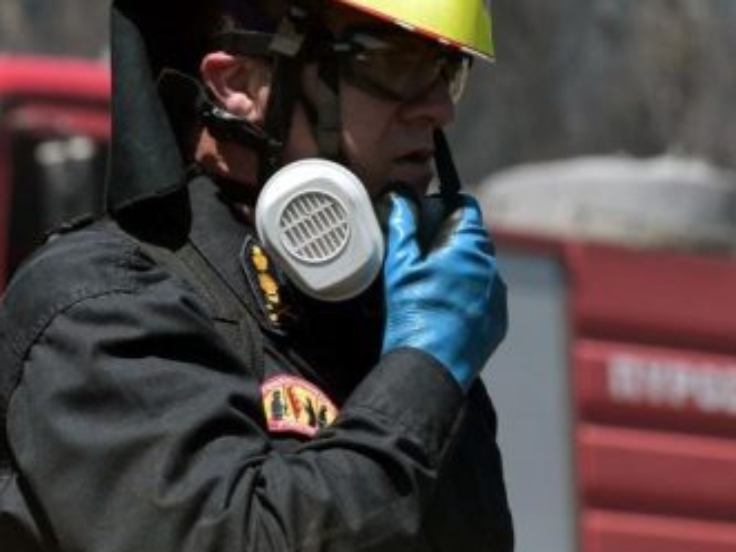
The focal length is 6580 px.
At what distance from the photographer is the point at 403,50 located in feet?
19.5

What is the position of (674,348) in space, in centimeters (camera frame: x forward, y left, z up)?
(2229, -104, -24)

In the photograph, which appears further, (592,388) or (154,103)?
(592,388)

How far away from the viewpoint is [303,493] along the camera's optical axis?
17.6ft

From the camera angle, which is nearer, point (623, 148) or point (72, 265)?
point (72, 265)

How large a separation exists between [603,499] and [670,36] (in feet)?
73.2

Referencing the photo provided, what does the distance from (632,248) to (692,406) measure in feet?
1.90

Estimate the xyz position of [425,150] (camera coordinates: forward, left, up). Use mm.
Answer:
(5997, -53, 115)

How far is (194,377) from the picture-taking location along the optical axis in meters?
5.51

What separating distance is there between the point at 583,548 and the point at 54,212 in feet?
14.1

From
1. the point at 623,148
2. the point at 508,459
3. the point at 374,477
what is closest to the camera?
the point at 374,477

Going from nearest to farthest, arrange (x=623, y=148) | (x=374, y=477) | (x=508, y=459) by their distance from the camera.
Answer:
1. (x=374, y=477)
2. (x=508, y=459)
3. (x=623, y=148)

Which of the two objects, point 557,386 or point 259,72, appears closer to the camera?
point 259,72

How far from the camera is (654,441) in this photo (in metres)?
22.1

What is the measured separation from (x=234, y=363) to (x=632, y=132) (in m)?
36.9

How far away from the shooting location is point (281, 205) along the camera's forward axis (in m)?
5.70

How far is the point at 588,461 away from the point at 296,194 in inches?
631

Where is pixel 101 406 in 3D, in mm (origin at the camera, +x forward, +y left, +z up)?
(5466, 222, -108)

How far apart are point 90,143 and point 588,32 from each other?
25.0 metres

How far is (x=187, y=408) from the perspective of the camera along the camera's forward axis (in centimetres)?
545

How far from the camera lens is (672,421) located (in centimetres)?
2223

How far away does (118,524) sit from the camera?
537cm

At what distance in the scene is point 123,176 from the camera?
5885mm
